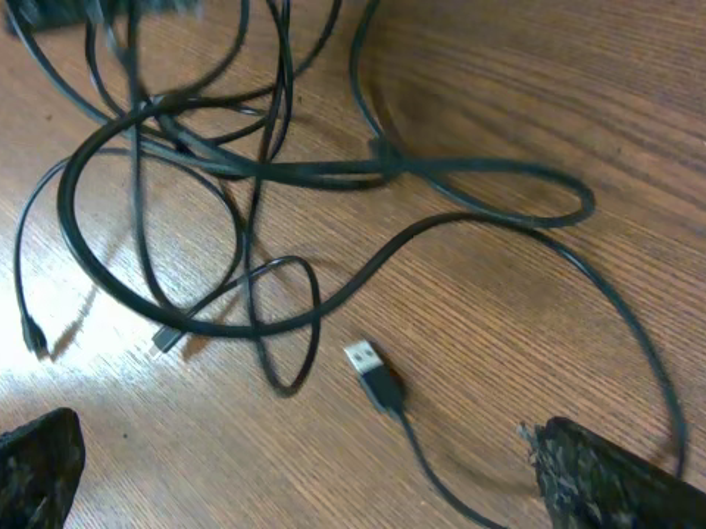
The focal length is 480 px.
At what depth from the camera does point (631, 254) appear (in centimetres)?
18.4

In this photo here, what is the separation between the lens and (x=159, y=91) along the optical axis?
28.4 centimetres

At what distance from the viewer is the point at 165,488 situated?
229 mm

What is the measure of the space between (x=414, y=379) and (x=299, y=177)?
110mm

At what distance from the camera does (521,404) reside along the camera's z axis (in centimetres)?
18.6

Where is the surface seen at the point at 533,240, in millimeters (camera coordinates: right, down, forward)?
(71, -10, 196)

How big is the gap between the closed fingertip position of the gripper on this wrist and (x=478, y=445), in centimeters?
11.4

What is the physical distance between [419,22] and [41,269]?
266 millimetres

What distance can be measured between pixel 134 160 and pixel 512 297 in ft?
0.724

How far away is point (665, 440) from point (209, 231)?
214 mm

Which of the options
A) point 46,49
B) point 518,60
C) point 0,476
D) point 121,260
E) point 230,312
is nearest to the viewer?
point 0,476

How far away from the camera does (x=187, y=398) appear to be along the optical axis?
0.769ft

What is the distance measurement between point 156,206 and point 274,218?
0.258ft

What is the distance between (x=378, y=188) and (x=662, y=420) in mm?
139

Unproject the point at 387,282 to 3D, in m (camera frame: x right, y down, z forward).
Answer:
(0.015, 0.008, 0.213)

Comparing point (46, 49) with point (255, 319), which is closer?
point (255, 319)

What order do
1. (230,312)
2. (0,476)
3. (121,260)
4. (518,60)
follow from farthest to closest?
(121,260), (230,312), (518,60), (0,476)

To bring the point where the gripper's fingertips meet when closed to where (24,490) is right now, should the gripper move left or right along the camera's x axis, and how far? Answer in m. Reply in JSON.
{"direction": "left", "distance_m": 0.045}

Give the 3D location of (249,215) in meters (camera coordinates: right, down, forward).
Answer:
(-0.054, -0.026, 0.244)

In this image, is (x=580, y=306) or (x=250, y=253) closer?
(x=580, y=306)

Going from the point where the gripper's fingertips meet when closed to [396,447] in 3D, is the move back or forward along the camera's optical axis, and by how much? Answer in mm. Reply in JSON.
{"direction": "forward", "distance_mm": 103}

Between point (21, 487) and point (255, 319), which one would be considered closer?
point (21, 487)

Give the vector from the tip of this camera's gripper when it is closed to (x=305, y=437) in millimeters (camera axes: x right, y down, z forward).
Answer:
(-14, 42, 116)

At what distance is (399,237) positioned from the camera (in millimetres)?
215

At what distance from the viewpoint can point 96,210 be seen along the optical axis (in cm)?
28.2

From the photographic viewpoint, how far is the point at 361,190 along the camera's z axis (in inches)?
8.89

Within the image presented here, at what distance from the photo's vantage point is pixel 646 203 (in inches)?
7.33
